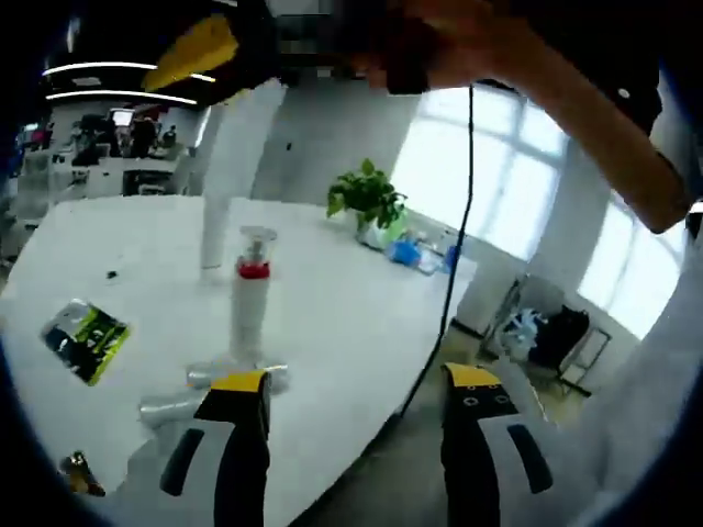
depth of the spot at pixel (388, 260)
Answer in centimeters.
~91.0 centimeters
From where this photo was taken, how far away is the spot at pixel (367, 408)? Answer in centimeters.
~25.3 centimeters
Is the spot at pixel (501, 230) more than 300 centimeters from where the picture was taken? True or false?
False
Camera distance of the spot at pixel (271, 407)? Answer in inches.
~8.3 inches
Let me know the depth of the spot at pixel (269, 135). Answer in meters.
~3.150 meters
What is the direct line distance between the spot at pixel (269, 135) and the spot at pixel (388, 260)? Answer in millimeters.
~3386 millimeters
